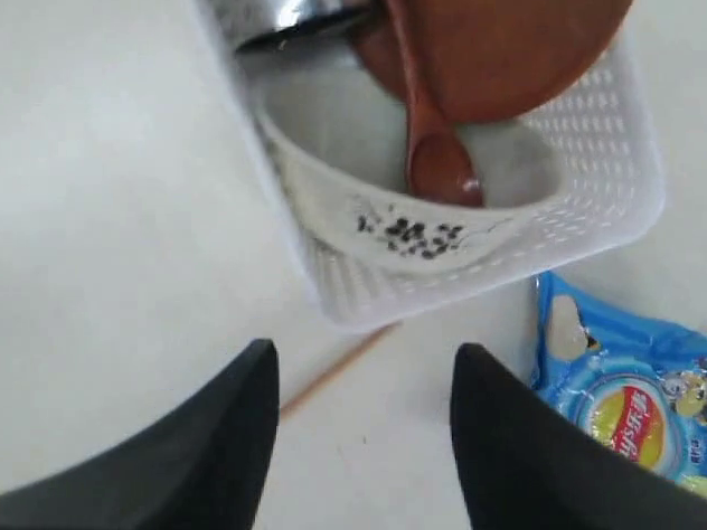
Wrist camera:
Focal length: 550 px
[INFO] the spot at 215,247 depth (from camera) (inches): 11.2
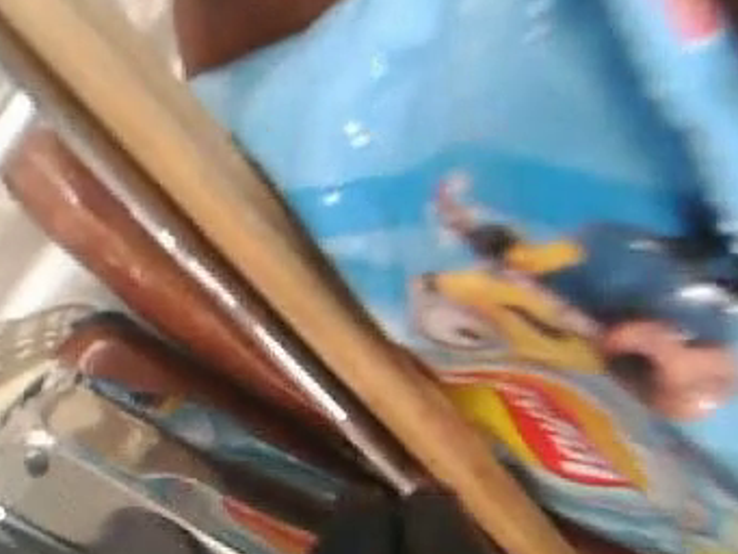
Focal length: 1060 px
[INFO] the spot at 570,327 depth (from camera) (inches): 4.7
